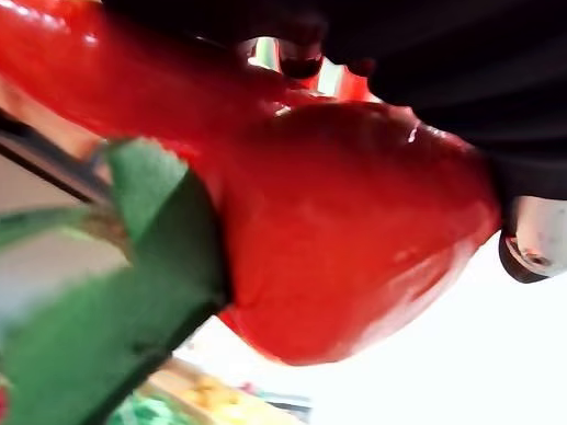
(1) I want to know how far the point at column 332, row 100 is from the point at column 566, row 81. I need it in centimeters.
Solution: I get 4.4 centimeters.
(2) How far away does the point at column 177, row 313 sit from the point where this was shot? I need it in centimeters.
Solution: Close to 6.4 centimeters.
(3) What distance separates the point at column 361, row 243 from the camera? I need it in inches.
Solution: I'd estimate 2.6 inches.
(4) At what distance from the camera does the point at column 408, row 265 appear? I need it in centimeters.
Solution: I'd say 6.9 centimeters.
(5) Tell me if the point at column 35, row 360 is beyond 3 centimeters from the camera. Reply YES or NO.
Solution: YES
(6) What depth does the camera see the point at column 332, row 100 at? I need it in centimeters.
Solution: Maybe 8.2 centimeters.
